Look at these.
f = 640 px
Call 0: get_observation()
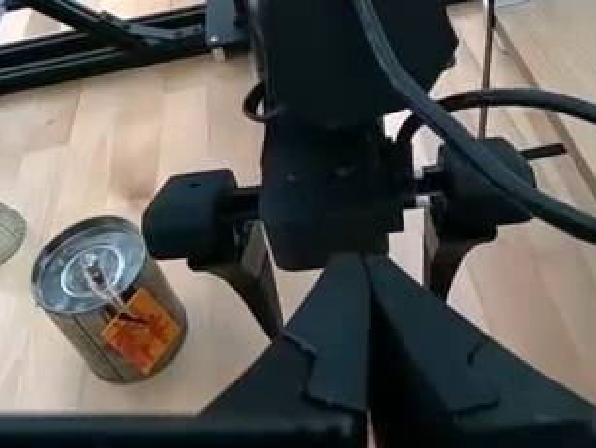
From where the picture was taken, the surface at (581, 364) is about 39.8 centimeters away.
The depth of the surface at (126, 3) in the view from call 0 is 78.5 centimeters.
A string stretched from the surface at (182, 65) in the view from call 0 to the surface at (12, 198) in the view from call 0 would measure 22.4 centimeters.
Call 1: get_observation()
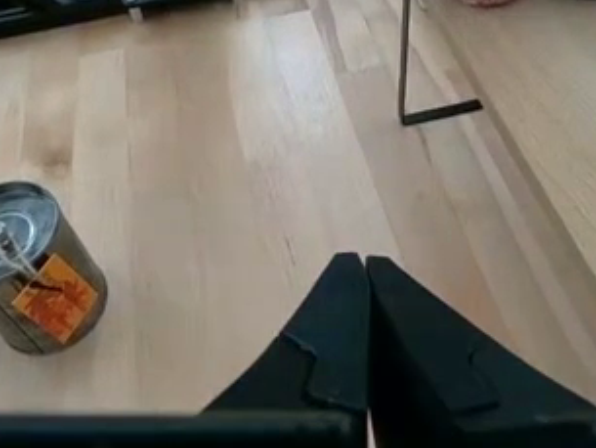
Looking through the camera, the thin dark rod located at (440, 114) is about 51.7 centimeters away.
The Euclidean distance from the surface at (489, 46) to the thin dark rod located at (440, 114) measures 17.4 centimeters.
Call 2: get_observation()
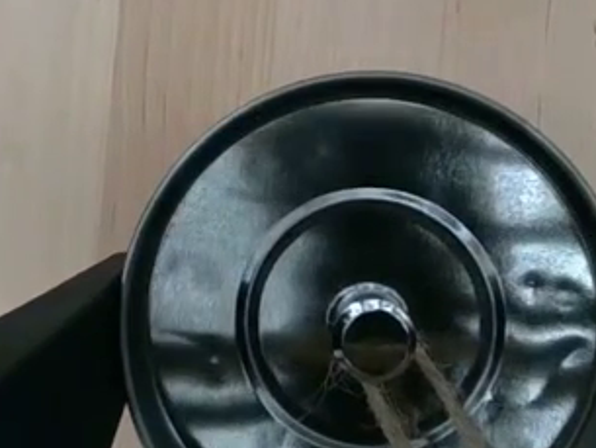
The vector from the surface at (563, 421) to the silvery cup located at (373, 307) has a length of 3.1 centimeters.
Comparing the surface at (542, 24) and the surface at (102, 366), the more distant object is the surface at (542, 24).
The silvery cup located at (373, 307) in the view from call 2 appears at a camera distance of 8.8 centimeters.
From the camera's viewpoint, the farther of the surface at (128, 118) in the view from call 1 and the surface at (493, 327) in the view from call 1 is the surface at (128, 118) in the view from call 1.
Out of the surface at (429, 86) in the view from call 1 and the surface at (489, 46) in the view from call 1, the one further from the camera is the surface at (429, 86) in the view from call 1.
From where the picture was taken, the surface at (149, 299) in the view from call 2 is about 9.3 centimeters away.
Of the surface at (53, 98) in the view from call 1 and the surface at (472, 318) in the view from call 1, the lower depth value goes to the surface at (472, 318) in the view from call 1.
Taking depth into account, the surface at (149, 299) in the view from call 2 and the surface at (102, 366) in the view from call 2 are 1.1 centimeters apart.
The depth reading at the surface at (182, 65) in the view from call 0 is 67.9 centimeters.
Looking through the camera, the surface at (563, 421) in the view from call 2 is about 9.0 centimeters away.
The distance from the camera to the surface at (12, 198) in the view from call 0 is 58.5 centimeters.
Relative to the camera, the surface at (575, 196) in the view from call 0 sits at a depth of 47.9 centimeters.
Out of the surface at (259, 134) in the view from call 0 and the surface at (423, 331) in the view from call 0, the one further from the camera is the surface at (259, 134) in the view from call 0.
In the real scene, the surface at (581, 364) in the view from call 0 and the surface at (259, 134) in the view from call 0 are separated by 33.2 centimeters, point to point.
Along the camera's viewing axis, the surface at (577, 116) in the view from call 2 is 16.8 centimeters out.
